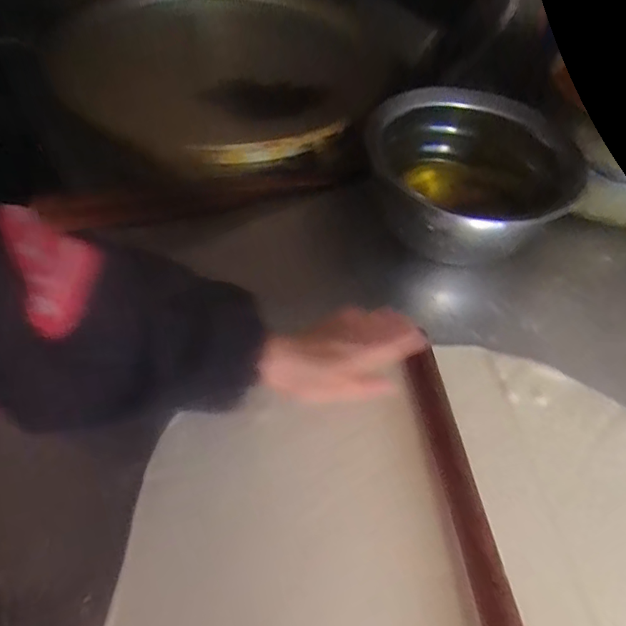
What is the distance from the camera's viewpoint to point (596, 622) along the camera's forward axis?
0.381 metres

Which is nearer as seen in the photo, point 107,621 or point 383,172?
point 107,621

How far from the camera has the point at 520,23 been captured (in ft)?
2.554

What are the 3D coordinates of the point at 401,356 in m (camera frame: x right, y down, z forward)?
(0.080, 0.040, 0.427)

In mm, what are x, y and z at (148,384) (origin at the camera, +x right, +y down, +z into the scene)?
(-114, 49, 326)

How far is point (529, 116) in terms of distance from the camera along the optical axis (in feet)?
1.972

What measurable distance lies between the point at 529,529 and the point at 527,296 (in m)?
0.280

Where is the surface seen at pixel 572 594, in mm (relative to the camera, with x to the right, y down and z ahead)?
(216, 234, 393)

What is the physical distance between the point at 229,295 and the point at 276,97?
0.864m

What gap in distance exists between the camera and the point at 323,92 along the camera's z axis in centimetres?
111.2

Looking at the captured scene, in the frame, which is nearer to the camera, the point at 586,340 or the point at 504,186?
the point at 586,340

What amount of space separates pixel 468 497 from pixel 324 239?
39.7 cm

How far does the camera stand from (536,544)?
1.358ft

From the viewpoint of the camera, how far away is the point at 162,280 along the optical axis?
0.315 metres

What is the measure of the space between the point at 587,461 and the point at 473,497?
0.150 meters

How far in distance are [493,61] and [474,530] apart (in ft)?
2.635

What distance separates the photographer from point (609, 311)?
1.915 feet

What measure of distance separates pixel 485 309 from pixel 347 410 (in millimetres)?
242

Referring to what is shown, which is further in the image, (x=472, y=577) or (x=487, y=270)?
(x=487, y=270)

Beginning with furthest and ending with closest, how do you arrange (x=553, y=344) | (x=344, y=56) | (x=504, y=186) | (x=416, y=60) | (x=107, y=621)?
(x=344, y=56) → (x=416, y=60) → (x=504, y=186) → (x=553, y=344) → (x=107, y=621)

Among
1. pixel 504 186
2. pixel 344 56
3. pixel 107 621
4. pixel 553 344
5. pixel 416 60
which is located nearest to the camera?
pixel 107 621

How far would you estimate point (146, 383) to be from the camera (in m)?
0.325

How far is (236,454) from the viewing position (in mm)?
440
